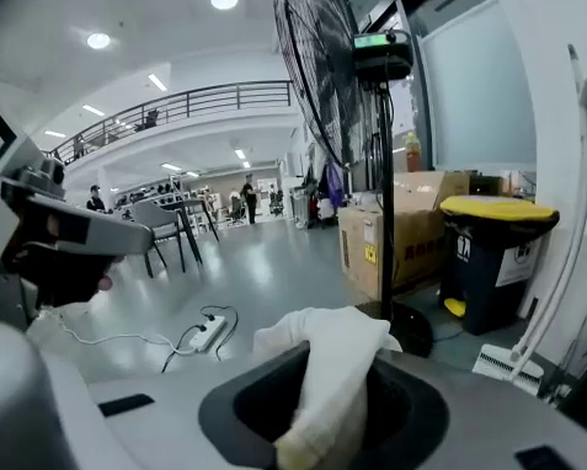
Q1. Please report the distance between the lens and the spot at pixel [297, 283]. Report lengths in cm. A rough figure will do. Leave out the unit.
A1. 129

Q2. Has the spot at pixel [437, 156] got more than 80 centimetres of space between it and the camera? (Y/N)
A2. Y

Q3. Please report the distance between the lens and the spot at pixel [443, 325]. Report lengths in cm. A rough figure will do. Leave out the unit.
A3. 60

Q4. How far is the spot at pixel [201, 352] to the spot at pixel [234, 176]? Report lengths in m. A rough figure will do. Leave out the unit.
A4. 5.89

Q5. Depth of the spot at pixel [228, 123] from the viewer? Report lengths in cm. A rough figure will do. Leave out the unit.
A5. 456

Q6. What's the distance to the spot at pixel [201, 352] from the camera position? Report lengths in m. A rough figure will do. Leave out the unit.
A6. 0.73

